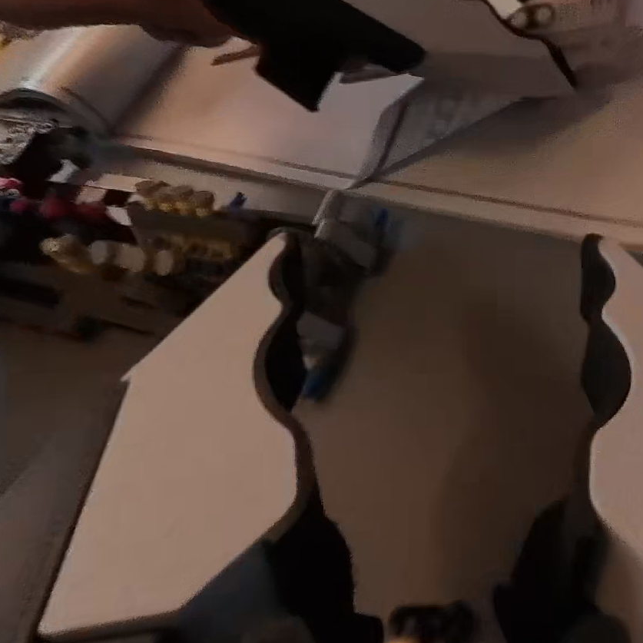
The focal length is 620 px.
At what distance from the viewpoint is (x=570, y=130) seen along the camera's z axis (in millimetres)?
209

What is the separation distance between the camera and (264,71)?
19.9cm

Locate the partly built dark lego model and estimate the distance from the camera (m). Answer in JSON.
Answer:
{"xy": [31, 220], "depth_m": 0.256}

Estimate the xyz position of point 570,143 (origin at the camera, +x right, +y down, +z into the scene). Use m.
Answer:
(0.090, -0.064, 0.207)

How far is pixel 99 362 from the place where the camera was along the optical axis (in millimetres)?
250

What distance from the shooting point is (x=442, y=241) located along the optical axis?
21.2cm

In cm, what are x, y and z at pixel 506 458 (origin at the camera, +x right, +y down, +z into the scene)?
(5.3, 3.8, 16.8)

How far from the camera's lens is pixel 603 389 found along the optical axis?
0.323ft

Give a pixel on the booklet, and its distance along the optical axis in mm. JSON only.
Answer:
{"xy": [629, 140], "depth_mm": 197}

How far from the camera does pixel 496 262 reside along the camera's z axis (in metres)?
0.200

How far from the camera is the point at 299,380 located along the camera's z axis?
0.114 m

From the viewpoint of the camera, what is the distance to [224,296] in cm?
11.5
